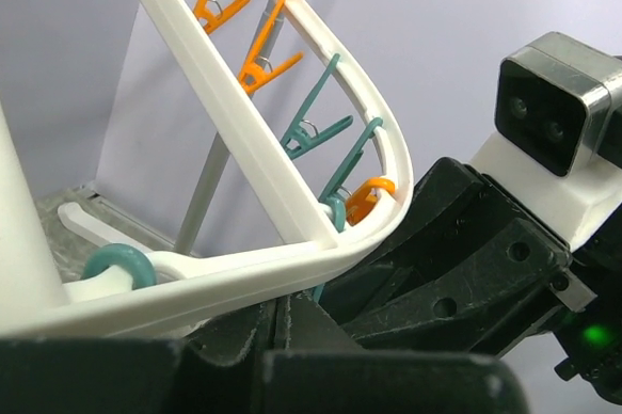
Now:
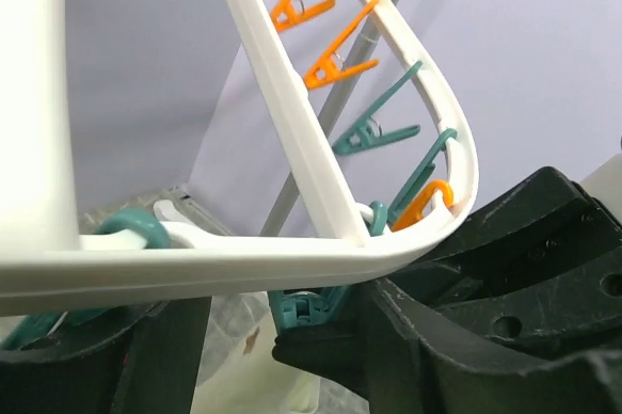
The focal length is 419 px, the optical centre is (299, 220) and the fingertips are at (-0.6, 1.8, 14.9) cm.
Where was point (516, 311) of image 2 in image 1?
[449, 291]
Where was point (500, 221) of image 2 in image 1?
[417, 213]
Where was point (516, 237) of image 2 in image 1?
[433, 225]
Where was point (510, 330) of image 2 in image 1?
[448, 309]
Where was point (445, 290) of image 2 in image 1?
[382, 285]
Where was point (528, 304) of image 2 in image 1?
[457, 284]
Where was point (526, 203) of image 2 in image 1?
[434, 193]
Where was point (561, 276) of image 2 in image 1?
[477, 253]
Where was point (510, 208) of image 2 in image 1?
[422, 200]
